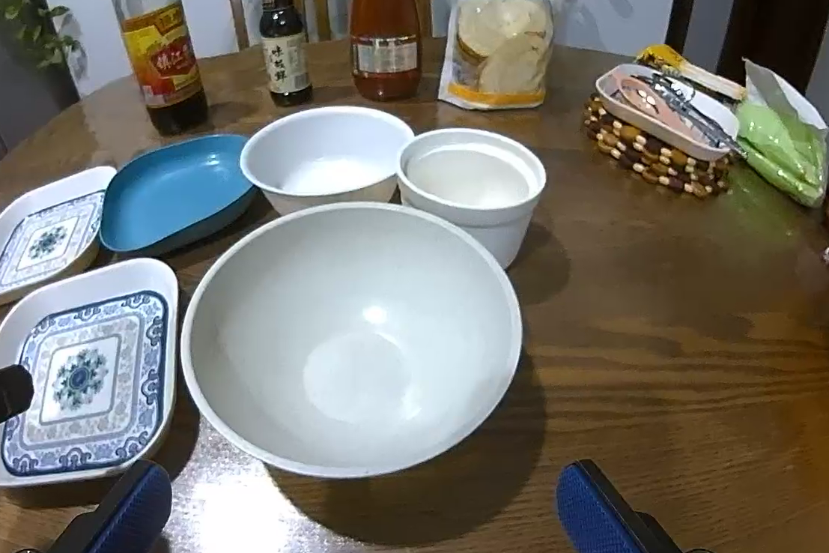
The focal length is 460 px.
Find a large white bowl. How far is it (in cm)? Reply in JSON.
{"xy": [350, 342], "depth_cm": 24.3}
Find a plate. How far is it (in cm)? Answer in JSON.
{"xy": [96, 339], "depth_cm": 26.0}
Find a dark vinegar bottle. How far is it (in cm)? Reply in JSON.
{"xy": [284, 34], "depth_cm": 37.5}
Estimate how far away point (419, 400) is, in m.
0.22
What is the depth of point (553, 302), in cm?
26.1
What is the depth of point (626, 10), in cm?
107.6
